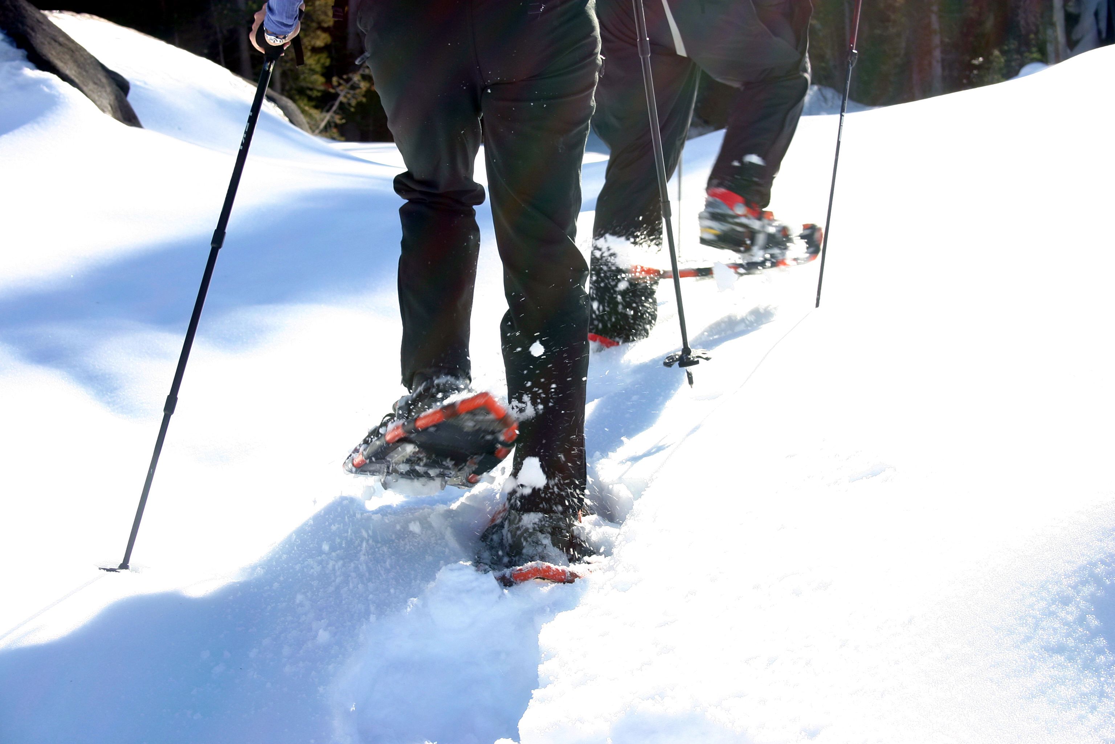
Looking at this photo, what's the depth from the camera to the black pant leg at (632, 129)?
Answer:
250.1 cm, roughly.
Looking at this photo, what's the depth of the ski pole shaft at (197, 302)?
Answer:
171.7 cm, roughly.
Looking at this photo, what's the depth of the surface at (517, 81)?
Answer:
158.4 cm, roughly.
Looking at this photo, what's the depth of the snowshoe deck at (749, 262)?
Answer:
258.0 cm, roughly.
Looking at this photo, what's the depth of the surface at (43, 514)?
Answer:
168.2 cm, roughly.
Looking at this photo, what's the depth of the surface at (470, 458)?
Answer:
165.4 cm, roughly.
